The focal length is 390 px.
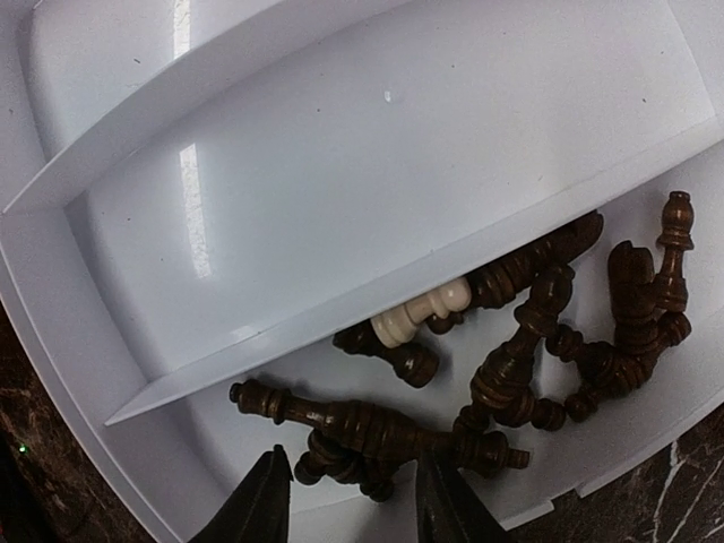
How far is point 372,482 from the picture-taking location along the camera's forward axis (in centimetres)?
12.5

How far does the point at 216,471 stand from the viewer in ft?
0.458

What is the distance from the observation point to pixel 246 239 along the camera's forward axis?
0.400 ft

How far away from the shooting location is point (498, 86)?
0.356 ft

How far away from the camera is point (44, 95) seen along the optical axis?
0.114 meters

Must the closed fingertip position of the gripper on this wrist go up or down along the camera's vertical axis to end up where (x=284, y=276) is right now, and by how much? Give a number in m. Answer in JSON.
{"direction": "up", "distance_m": 0.050}

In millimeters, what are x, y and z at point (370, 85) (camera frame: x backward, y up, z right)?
(-111, 58, 6)

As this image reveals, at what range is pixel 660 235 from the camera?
0.108 meters

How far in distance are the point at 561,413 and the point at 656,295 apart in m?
0.054

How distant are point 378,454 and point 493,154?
10.2 centimetres

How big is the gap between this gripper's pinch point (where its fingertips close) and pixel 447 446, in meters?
0.040

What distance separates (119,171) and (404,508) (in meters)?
0.162

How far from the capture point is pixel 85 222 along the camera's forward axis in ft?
0.406

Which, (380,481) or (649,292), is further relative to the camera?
(380,481)

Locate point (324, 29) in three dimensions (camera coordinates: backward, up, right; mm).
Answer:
(-107, 77, -9)

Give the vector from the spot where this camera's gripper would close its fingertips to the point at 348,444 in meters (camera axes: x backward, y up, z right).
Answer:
(-0.022, -0.003, -0.001)

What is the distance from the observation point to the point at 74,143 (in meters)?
0.096

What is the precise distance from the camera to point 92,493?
0.157 meters

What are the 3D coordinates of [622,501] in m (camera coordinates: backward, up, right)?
(-0.142, -0.119, 0.140)

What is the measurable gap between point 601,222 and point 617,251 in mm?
13

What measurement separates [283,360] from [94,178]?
97 mm

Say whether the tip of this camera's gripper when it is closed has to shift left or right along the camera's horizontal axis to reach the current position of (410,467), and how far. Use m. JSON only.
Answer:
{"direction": "right", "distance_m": 0.021}

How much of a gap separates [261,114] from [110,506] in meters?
0.212
